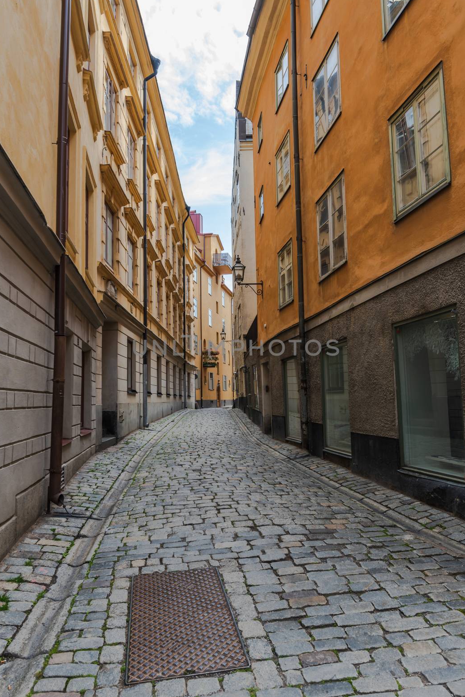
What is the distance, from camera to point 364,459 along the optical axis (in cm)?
814

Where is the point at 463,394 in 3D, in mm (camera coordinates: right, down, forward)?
(2420, 486, 5543)

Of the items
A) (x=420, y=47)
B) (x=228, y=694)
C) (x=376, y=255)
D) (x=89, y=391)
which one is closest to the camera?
(x=228, y=694)

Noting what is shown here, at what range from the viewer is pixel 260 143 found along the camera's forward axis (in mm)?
17816

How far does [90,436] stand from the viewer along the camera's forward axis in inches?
416

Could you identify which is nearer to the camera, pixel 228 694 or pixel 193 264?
pixel 228 694

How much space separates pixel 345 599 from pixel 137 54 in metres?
19.5

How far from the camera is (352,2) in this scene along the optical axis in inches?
346

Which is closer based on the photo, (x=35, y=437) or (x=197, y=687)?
(x=197, y=687)

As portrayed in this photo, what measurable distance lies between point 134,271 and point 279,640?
15.1 m

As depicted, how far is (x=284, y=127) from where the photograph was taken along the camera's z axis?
13829 mm

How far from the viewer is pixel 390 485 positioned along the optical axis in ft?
23.6

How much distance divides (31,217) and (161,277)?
18.3 meters

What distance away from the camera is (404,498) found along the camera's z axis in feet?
21.5

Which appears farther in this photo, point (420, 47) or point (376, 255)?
point (376, 255)

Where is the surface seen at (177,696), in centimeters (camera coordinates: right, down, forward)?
(-28, 179, 273)

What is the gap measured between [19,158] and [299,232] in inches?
293

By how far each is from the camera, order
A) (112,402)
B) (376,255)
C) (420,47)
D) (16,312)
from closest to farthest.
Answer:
(16,312) < (420,47) < (376,255) < (112,402)

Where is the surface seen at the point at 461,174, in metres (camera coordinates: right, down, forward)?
(2.45, -1.86, 5.65)

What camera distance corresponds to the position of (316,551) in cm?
485

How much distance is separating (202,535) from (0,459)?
6.97 feet

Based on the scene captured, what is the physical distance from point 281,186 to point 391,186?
7347mm

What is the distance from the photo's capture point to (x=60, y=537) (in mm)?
5388
